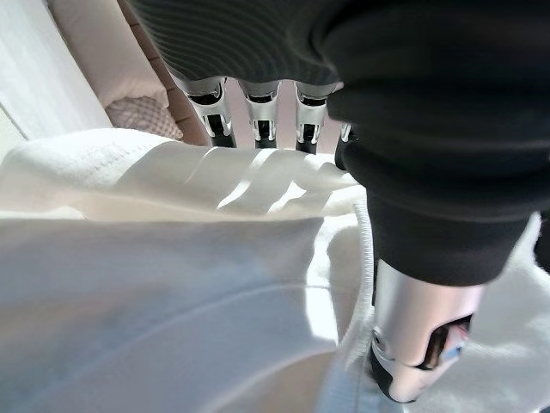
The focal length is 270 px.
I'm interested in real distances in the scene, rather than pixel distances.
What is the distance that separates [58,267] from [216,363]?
10.1 centimetres

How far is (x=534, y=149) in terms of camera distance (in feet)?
0.173

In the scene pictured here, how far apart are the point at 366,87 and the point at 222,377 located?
124mm

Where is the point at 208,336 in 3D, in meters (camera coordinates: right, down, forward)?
(-0.035, 0.055, 0.129)

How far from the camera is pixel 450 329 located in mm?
93

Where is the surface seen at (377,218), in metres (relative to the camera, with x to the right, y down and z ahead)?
(0.031, -0.001, 0.086)

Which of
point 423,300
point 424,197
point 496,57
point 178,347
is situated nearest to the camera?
point 496,57

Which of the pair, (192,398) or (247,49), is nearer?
(247,49)

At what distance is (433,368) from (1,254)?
0.217 metres

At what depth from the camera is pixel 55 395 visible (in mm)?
115

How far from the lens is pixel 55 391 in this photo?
0.115 m

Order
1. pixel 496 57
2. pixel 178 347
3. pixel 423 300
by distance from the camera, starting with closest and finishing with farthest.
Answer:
pixel 496 57
pixel 423 300
pixel 178 347

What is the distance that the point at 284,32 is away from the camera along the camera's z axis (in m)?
0.070

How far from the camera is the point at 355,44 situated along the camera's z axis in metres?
0.058

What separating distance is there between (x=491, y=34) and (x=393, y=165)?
31 mm

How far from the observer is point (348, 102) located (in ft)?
0.219

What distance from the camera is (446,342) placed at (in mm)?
95

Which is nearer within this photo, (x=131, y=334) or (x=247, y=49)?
(x=247, y=49)

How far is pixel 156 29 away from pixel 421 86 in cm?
7.6

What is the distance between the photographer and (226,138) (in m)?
0.147

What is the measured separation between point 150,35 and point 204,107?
1.77 inches

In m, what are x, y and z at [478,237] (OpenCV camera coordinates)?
(0.054, 0.004, 0.073)

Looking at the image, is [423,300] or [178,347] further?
[178,347]
